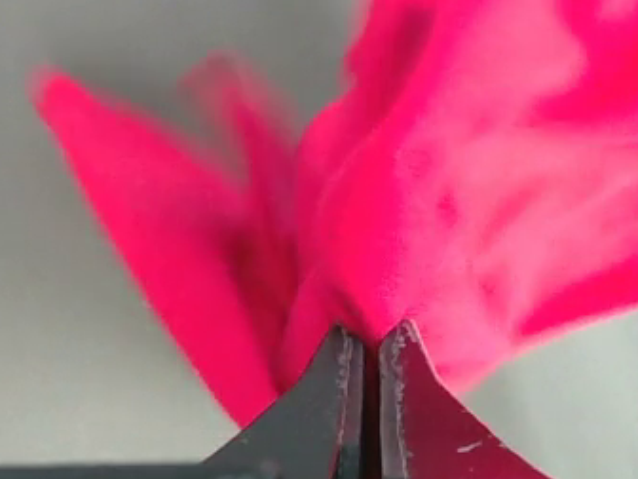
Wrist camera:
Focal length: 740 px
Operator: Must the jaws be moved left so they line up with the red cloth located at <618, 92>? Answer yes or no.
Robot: No.
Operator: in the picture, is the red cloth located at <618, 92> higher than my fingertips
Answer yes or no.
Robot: Yes.
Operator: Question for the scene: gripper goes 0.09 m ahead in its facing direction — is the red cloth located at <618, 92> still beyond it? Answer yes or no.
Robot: No.
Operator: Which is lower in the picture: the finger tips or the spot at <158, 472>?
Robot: The spot at <158, 472>.
